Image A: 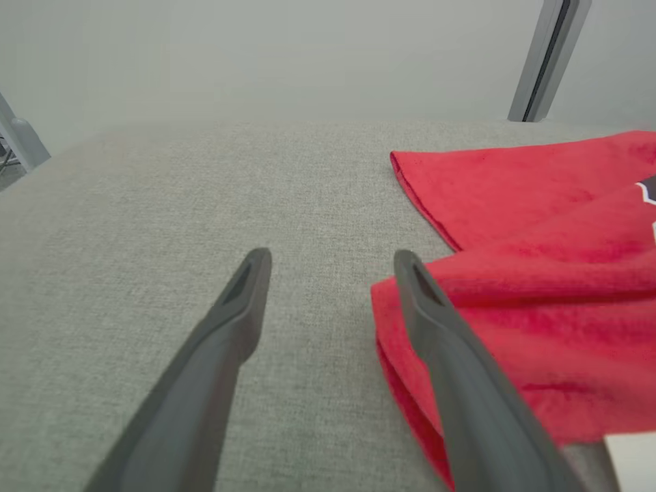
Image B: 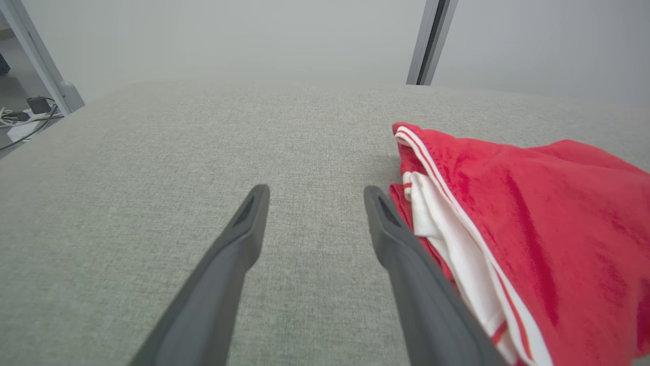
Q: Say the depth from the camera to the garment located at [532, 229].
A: About 13.3 centimetres
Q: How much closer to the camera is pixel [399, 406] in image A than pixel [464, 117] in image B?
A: 15.7 centimetres
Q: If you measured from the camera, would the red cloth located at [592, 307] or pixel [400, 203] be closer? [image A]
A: The red cloth located at [592, 307]
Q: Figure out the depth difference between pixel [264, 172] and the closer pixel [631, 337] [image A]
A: About 13.2 centimetres
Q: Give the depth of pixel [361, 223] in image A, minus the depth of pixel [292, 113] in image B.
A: -8.6 centimetres
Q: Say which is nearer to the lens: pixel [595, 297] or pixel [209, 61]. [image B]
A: Pixel [595, 297]
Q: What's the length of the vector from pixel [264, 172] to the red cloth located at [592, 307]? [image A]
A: About 21.6 centimetres
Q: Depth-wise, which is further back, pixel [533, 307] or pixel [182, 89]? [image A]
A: Pixel [182, 89]
